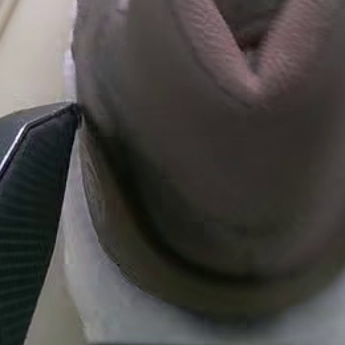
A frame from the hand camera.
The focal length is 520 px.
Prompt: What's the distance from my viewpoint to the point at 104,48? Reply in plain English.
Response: The point at 104,48 lies at roughly 8.8 cm from the camera.

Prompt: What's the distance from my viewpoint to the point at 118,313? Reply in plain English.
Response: The point at 118,313 lies at roughly 9.8 cm from the camera.

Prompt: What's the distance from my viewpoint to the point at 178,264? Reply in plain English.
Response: The point at 178,264 lies at roughly 8.8 cm from the camera.

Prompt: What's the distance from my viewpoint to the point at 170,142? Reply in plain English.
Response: The point at 170,142 lies at roughly 7.7 cm from the camera.

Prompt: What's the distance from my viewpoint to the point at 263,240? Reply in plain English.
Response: The point at 263,240 lies at roughly 7.7 cm from the camera.

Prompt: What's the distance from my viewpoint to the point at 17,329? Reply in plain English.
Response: The point at 17,329 lies at roughly 7.5 cm from the camera.

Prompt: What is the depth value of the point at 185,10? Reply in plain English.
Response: The point at 185,10 sits 6.9 cm from the camera.

